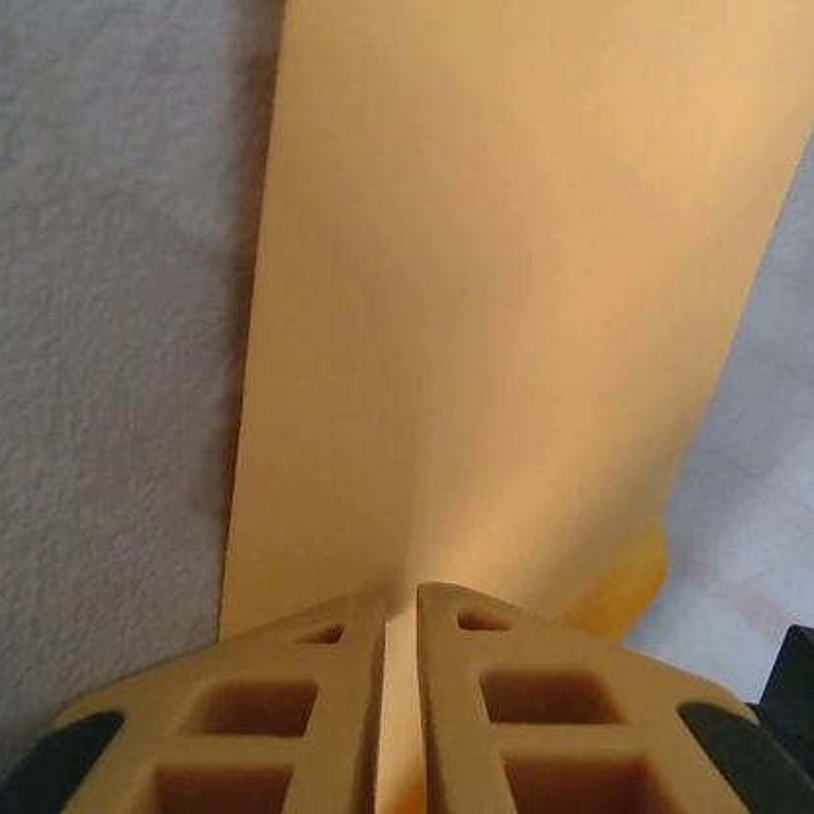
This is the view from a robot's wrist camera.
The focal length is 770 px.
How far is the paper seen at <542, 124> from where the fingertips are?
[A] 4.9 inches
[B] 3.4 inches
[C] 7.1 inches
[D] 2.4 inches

[D] 2.4 inches

